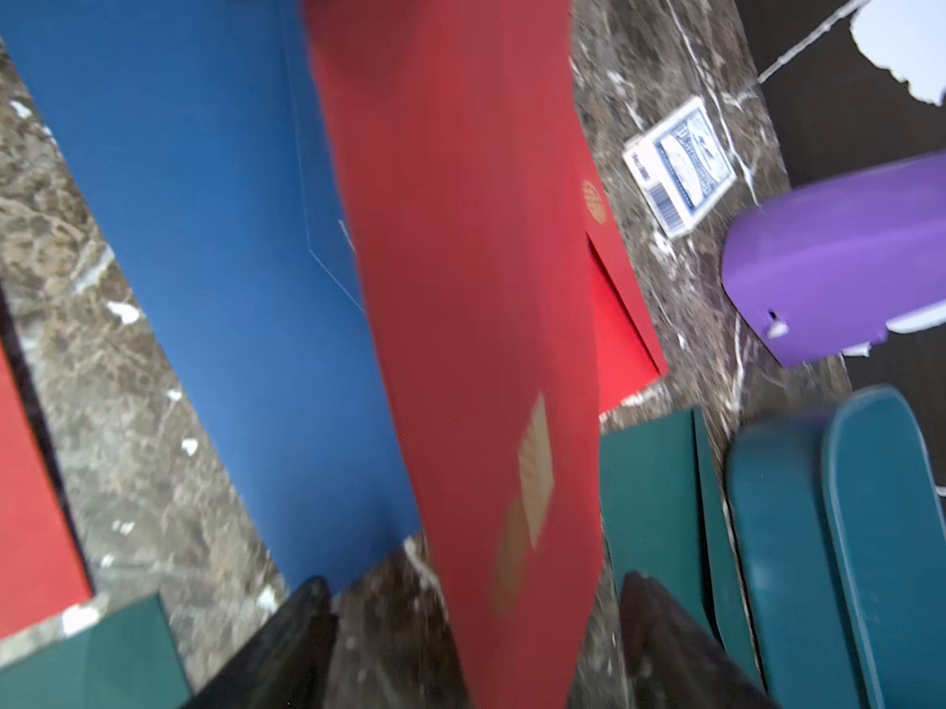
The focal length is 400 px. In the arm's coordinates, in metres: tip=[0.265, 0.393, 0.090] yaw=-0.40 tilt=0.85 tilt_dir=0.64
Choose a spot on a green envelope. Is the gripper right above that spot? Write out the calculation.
Green envelope: pixel (112, 668)
Spot straight below the gripper: (384, 542)
Offset right in the picture ≈ -0.079 m
Offset up in the picture ≈ -0.027 m
Picture right, in the arm's axes = (cos(yaw), sin(yaw)) = (cos(-0.40), sin(-0.40)) = (0.921, -0.389)
Picture up, in the arm's axes = (-sin(yaw), cos(yaw)) = (0.389, 0.921)
Move = offset right × picture right + offset up × picture up = -0.079 × (0.921, -0.389) + (-0.027) × (0.389, 0.921) = (-0.083, 0.006) m
Target = tip + move = (0.265, 0.393) + (-0.083, 0.006) = (0.182, 0.399) m
Length of the move = √((-0.083)² + 0.006²) = 0.083 m
Lined up (within 0.02 m)? 0.083 ≥ 0.02, so no
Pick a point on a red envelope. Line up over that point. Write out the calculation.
Red envelope: pixel (17, 535)
Spot straight below the gripper: (384, 542)
Offset right in the picture ≈ -0.105 m
Offset up in the picture ≈ 0.009 m
Picture right, in the arm's axes = (cos(yaw), sin(yaw)) = (cos(-0.40), sin(-0.40)) = (0.921, -0.389)
Picture up, in the arm's axes = (-sin(yaw), cos(yaw)) = (0.389, 0.921)
Move = offset right × picture right + offset up × picture up = -0.105 × (0.921, -0.389) + 0.009 × (0.389, 0.921) = (-0.093, 0.049) m
Target = tip + move = (0.265, 0.393) + (-0.093, 0.049) = (0.172, 0.442) m
Length of the move = √((-0.093)² + 0.049²) = 0.105 m
Lined up already (within 0.02 m)? 0.105 ≥ 0.02, so no
